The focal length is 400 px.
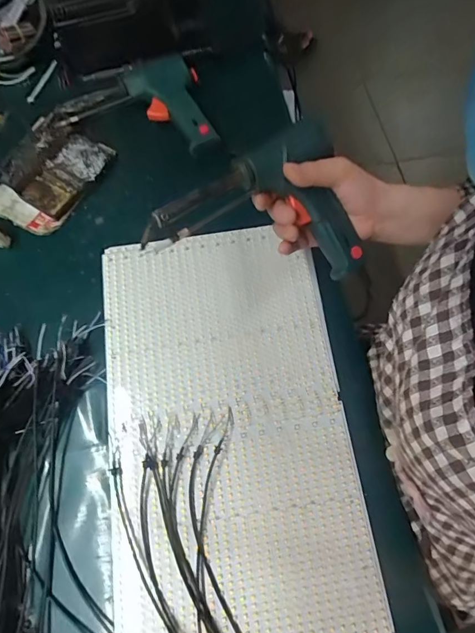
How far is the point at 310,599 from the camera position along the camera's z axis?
0.326m

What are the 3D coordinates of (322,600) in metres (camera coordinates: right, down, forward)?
(0.074, 0.248, 0.325)

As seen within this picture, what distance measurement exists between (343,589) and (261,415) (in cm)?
16.8

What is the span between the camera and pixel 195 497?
1.197 ft

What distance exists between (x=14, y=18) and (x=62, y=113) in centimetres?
14.4

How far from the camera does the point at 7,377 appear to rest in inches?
15.72

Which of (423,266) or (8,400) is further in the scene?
(8,400)

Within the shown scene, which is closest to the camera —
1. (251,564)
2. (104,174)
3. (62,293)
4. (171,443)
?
(251,564)

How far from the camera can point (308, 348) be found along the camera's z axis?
16.40 inches

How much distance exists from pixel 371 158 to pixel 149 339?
4.052ft

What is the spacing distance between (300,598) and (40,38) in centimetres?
71.8

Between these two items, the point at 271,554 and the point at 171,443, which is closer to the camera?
the point at 271,554

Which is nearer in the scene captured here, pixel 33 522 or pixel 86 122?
pixel 33 522

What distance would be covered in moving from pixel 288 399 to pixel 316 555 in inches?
5.69

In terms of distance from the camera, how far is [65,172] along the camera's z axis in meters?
0.516

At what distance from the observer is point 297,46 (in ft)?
4.824

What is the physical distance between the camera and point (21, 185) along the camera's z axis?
505mm

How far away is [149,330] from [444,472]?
314mm

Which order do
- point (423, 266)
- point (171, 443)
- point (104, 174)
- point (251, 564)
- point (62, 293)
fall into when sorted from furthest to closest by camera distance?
point (104, 174)
point (62, 293)
point (171, 443)
point (251, 564)
point (423, 266)

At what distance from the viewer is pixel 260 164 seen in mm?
346

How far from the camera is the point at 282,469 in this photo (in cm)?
37.0

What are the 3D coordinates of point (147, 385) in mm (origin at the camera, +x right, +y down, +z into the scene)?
(-94, 73, 412)

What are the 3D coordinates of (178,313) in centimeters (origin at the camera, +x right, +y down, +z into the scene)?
(-6.4, -0.2, 44.2)
